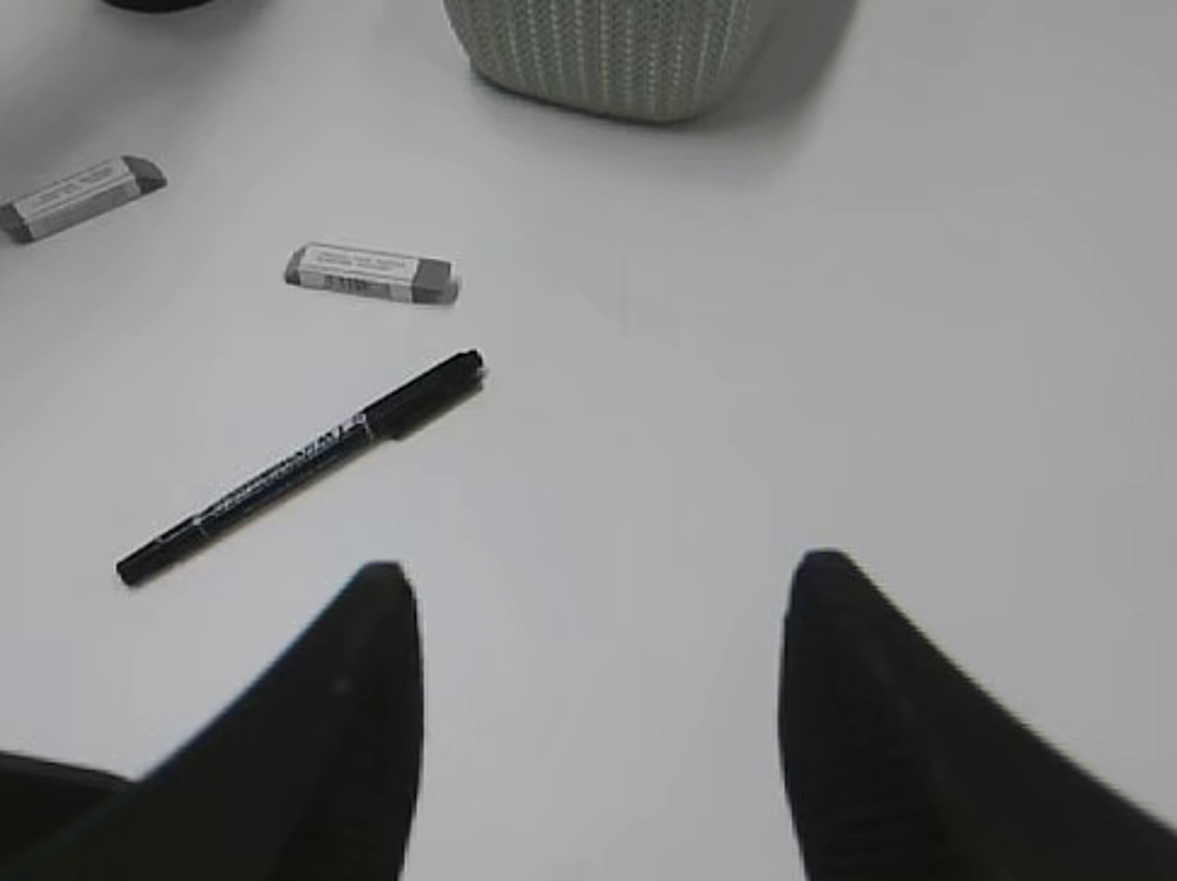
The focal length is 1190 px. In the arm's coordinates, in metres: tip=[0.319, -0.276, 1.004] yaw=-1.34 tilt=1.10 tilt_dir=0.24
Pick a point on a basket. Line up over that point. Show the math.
Basket: pixel (616, 8)
Spot straight below the gripper: below the image
Error right in the image: about 0.007 m
Error up in the image: about 0.348 m
Image right, in the arm's axes = (cos(yaw), sin(yaw)) = (cos(-1.34), sin(-1.34)) = (0.229, -0.973)
Image up, in the arm's axes = (-sin(yaw), cos(yaw)) = (0.973, 0.229)
Move = error right * image right + error up * image up = 0.007 * (0.229, -0.973) + 0.348 * (0.973, 0.229) = (0.340, 0.073) m
Target = tip + move = (0.319, -0.276) + (0.340, 0.073) = (0.659, -0.203) m
Length of the move = sqrt(0.340^2 + 0.073^2) = 0.348 m
Lined up already (within 0.02 m)? 0.348 >= 0.02, so no
